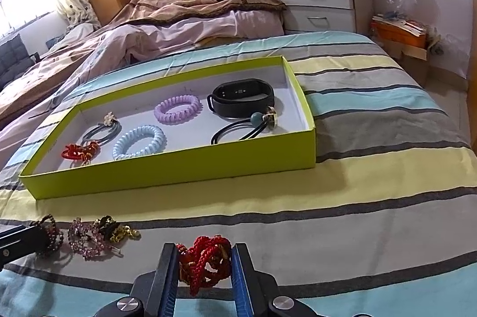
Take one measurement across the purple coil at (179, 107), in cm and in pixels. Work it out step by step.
Real span ≈ 5.2 cm
Edge pixels: (155, 116), (200, 101)
Span in the image = √((200 - 155)² + (116 - 101)²) = 47 px
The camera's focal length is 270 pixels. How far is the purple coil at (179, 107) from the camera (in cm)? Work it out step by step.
Distance from the camera = focal length × real span / span in the image = 270 × 5.2 / 47 = 29.9 cm
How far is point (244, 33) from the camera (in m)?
1.03
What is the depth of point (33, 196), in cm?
25.3
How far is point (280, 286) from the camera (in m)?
0.13
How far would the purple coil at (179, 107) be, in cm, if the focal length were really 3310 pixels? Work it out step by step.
Distance from the camera = focal length × real span / span in the image = 3310 × 5.2 / 47 = 366.2 cm
